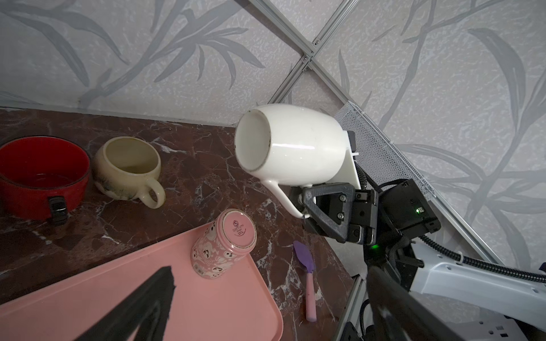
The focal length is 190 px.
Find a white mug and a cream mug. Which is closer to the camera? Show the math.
White mug: pixel (291, 145), depth: about 17.0 cm
Cream mug: pixel (126, 161), depth: about 37.6 cm
Depths: 17.0 < 37.6
Answer: white mug
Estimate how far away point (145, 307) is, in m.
0.074
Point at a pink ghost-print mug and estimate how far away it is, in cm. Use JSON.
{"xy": [226, 243], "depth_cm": 32.1}
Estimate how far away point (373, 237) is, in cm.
22.8
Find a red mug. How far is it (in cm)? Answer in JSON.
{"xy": [54, 173], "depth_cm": 31.2}
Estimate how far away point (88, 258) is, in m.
0.293
